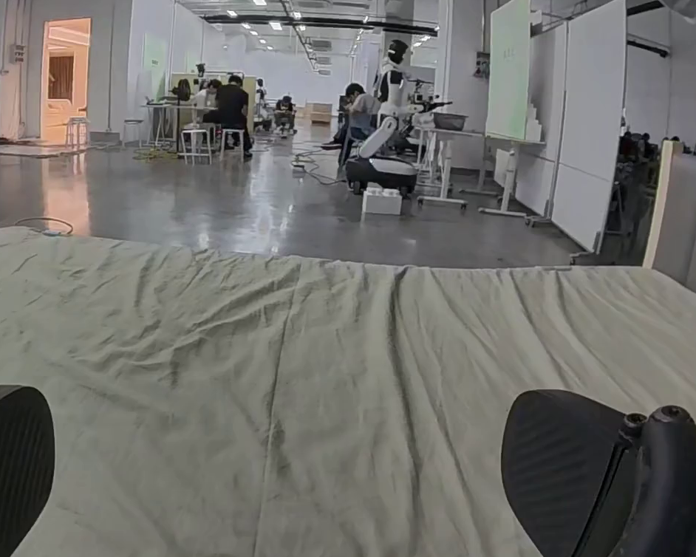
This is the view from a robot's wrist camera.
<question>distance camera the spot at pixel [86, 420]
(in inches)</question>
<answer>16.5 inches</answer>
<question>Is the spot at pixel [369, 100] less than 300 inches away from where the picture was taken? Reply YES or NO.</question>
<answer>YES</answer>
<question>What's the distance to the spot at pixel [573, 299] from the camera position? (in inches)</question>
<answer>36.0 inches</answer>
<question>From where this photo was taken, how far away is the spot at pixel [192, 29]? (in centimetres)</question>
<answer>616.8 centimetres</answer>
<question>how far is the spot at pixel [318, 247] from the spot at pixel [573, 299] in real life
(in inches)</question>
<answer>77.4 inches</answer>
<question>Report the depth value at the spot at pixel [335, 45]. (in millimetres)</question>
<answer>6393 millimetres</answer>
